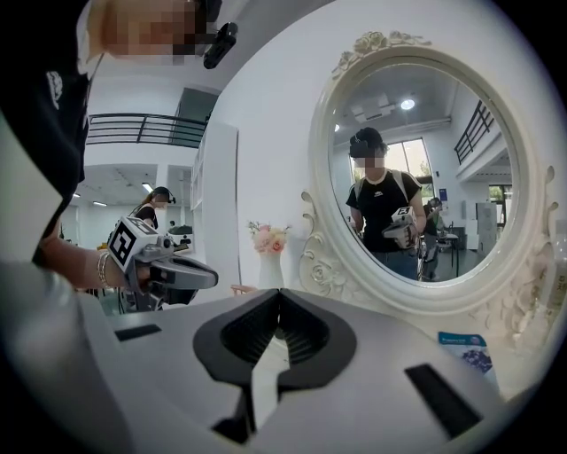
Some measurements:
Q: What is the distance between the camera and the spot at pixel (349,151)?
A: It's roughly 11.9 inches from the lens.
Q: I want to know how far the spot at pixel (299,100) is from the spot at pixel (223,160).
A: About 28.1 inches.
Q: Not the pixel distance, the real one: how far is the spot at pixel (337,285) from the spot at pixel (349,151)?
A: About 13.8 inches.
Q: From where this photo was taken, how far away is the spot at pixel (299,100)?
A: It's about 16.0 inches away.
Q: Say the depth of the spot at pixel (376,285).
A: Somewhere near 9.1 inches.
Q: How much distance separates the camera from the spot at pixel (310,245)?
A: The depth is 14.8 inches.
